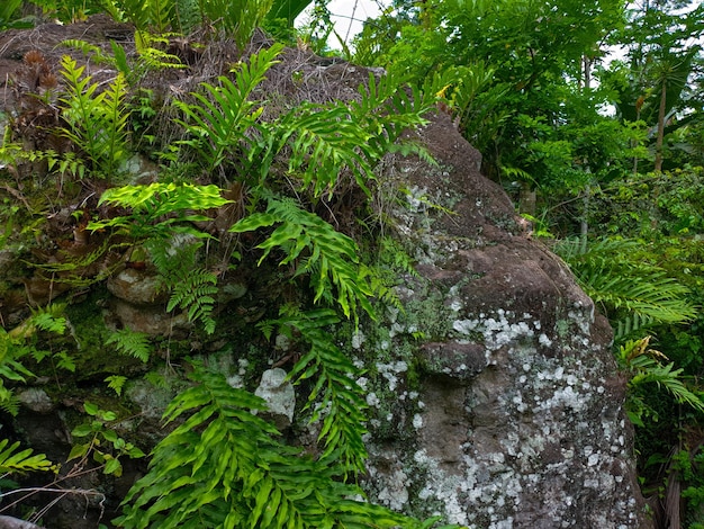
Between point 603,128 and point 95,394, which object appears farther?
point 603,128

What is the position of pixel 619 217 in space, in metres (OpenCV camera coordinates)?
(2.91, -0.51, 5.20)

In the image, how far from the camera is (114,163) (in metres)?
2.22

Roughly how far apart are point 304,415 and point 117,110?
159cm

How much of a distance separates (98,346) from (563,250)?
301 centimetres

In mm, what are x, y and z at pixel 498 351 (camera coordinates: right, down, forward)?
(730, 434, 2377)

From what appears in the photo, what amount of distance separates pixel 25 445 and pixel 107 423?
439mm

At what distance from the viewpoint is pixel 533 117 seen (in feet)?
11.3

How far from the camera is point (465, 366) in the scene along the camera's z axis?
227cm

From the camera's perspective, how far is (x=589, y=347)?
8.41 ft

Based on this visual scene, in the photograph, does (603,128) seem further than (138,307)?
Yes

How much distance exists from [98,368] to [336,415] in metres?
1.05

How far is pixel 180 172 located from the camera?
2221 millimetres

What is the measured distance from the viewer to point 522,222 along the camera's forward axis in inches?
113

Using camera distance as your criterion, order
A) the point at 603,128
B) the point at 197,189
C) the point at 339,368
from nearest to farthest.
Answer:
the point at 197,189 < the point at 339,368 < the point at 603,128

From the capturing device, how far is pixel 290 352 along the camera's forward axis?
2.22m

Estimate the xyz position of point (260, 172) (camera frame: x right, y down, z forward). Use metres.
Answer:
(-0.39, -0.39, 2.03)

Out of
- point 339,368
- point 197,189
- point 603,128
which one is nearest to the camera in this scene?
point 197,189

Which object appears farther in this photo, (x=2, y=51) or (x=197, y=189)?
(x=2, y=51)

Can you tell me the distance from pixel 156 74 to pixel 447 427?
229cm

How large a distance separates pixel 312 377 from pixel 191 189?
1.02m

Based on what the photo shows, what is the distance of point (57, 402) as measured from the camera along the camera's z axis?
6.72ft

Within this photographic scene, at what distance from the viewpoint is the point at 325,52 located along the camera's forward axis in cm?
386
